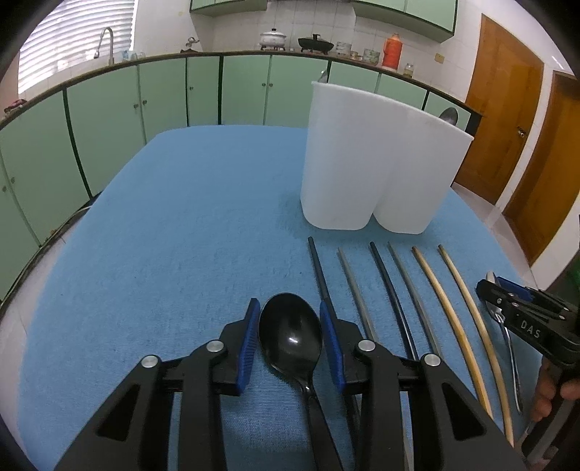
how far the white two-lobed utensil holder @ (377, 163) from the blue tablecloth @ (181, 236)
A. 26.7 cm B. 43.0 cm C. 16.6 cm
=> C.
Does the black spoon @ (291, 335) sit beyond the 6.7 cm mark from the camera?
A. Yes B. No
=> A.
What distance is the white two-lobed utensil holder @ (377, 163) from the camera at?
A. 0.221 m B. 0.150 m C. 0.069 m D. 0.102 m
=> B.
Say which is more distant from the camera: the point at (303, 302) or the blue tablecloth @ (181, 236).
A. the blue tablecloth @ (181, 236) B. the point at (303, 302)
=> A.
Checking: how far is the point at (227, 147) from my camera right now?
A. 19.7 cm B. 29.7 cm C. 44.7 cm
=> B.
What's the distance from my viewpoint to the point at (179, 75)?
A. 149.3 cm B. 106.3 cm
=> B.
